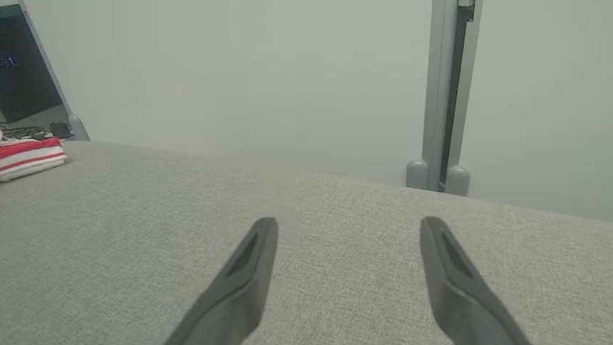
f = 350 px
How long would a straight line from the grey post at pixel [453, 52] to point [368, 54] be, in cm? Roughly 13.7 cm
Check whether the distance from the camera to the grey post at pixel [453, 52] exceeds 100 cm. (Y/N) N
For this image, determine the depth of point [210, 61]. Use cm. Roughly 76.2 cm
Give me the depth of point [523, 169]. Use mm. Roughly 550 mm
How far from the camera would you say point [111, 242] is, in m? Roughly 0.281 m
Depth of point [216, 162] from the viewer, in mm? Roughly 423 mm
